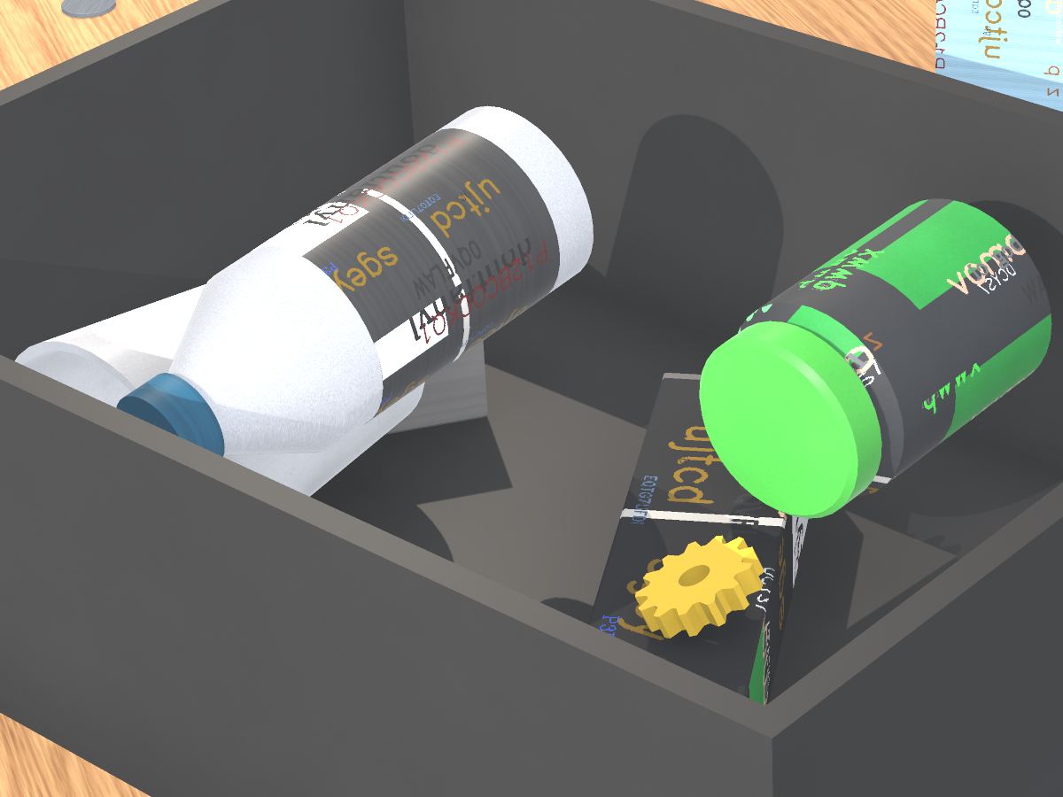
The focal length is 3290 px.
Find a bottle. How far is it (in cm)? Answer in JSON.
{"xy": [375, 291], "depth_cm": 92.0}
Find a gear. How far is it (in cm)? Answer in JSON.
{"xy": [700, 586], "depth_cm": 89.5}
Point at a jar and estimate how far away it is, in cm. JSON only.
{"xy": [875, 358], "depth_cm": 92.3}
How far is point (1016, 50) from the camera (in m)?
1.07
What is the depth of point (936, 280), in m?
0.95
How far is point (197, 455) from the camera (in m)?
0.84
